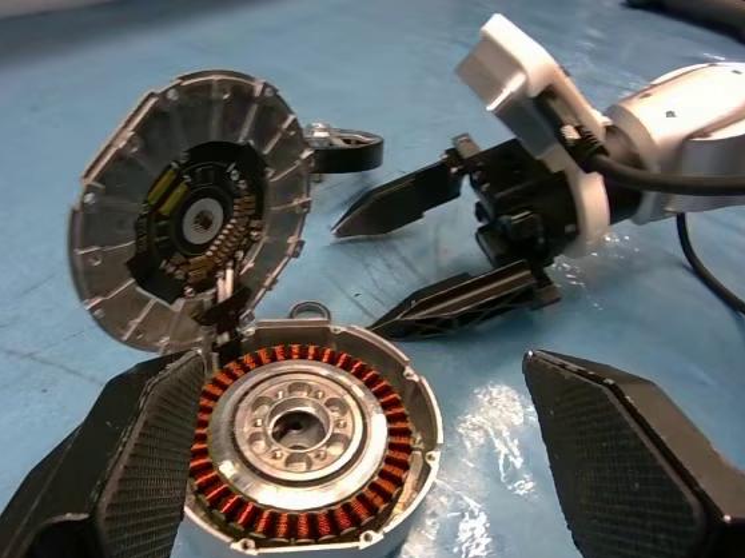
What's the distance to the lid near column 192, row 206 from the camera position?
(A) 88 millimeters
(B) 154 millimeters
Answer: (B)
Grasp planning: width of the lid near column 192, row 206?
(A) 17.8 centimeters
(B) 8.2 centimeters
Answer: (B)
